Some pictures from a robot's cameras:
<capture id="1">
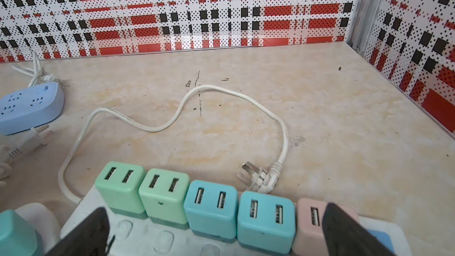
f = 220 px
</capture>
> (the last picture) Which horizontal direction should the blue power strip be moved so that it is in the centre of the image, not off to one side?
Right
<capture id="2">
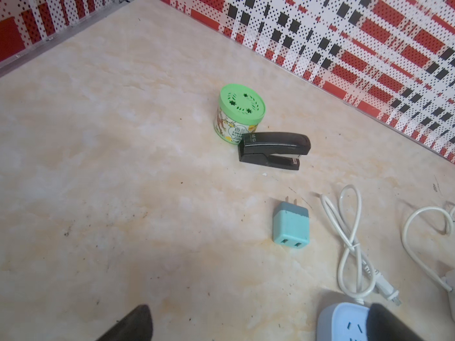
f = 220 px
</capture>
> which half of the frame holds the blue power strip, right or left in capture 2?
Right
